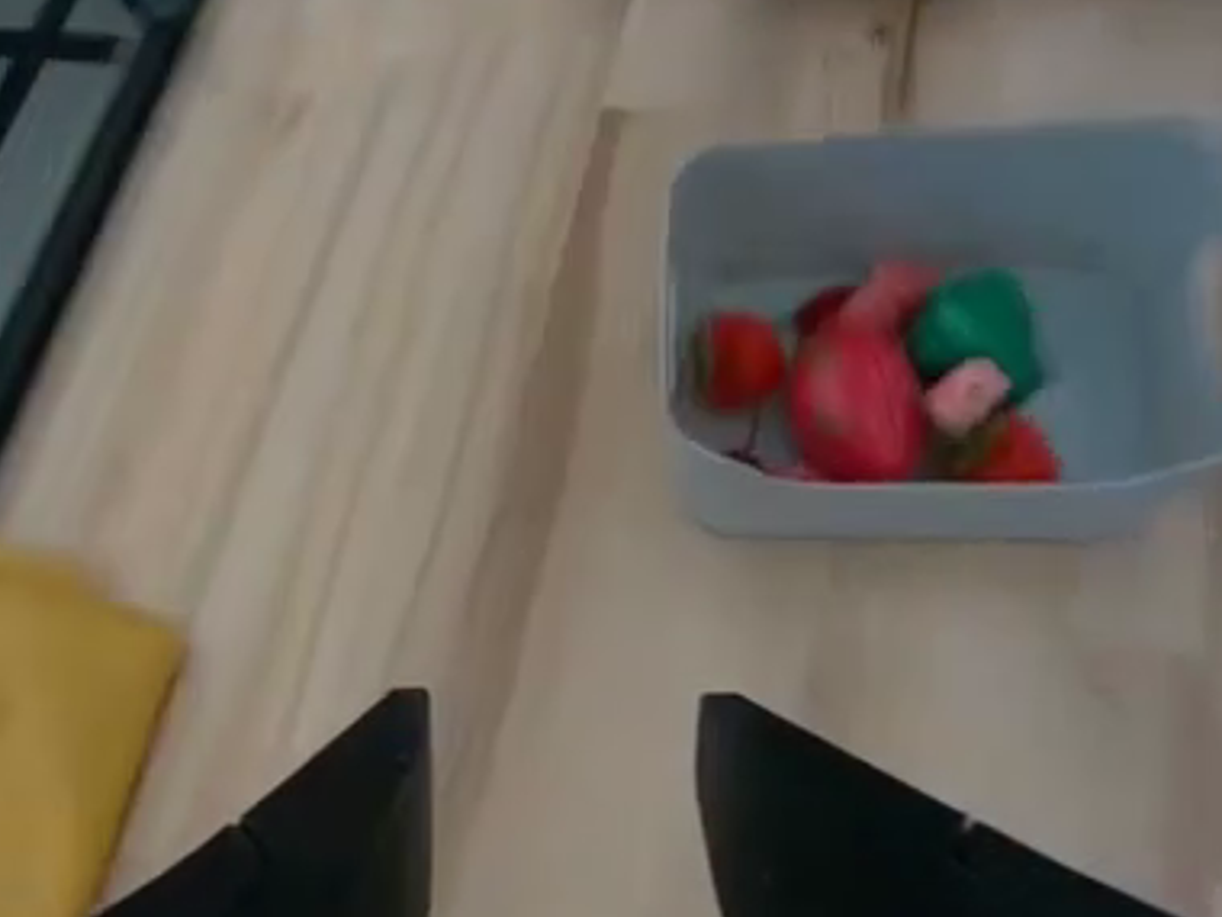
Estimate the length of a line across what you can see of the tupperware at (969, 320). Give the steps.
Physical size ≈ 15.7 cm
Endpoints: (961, 132), (980, 540)
Size in pixels = √((980 − 961)² + (540 − 132)²) = 408 px
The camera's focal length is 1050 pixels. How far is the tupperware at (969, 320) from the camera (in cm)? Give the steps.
Distance = focal length × physical size ÷ size in pixels = 1050 × 15.7 ÷ 408 = 40.4 cm
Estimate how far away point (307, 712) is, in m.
0.431
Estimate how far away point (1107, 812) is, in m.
0.365
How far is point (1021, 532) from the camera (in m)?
0.395
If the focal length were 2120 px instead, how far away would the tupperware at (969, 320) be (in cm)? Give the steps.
Distance = focal length × physical size ÷ size in pixels = 2120 × 15.7 ÷ 408 = 81.6 cm
